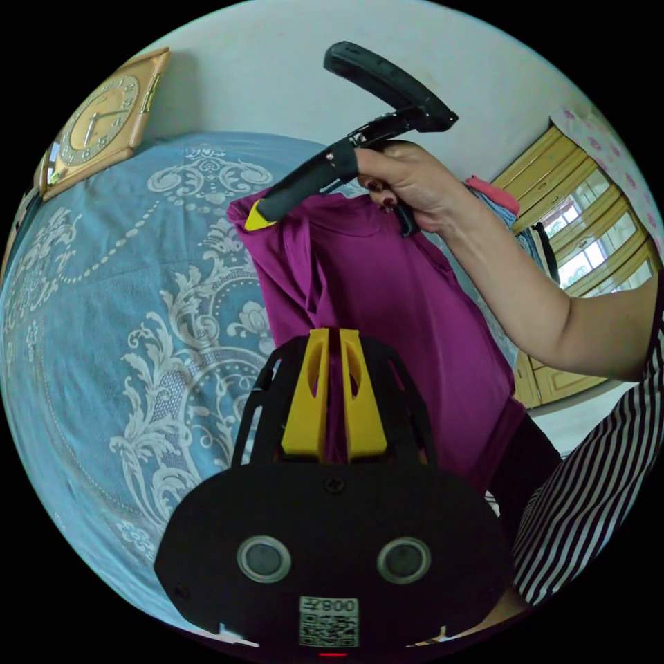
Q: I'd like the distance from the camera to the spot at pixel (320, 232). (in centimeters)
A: ~35.5 cm.
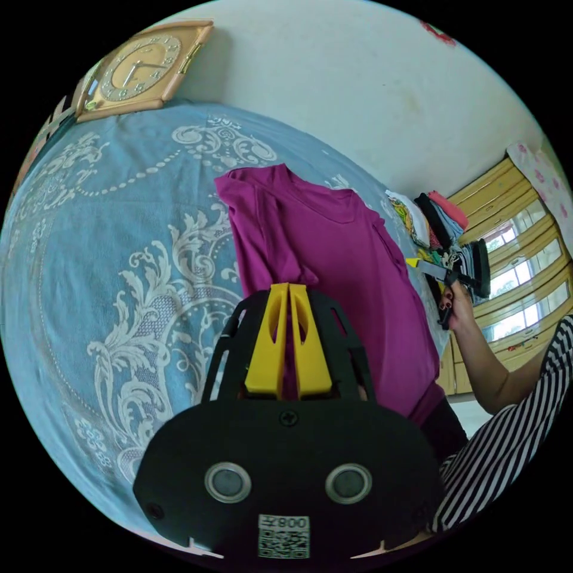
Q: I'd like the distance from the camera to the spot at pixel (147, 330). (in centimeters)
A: ~15.3 cm.
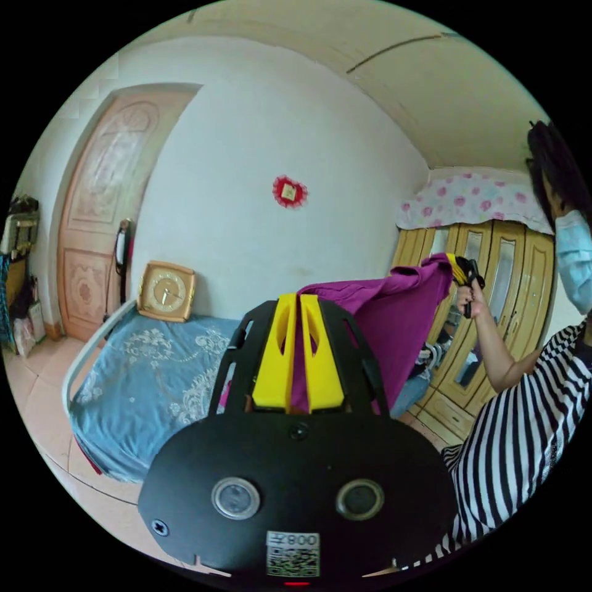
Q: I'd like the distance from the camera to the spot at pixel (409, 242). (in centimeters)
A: ~211.8 cm.
